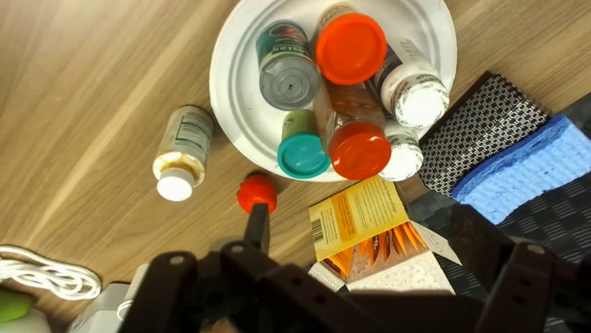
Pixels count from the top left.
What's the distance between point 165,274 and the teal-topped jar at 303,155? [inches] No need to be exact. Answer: 9 inches
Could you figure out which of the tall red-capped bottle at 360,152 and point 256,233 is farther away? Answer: the tall red-capped bottle at 360,152
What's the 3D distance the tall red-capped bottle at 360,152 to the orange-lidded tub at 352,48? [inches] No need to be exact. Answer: 3 inches
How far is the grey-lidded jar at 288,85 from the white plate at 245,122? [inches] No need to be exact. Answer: 4 inches
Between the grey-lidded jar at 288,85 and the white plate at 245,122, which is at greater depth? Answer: the white plate
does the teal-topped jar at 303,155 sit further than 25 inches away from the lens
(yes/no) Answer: no
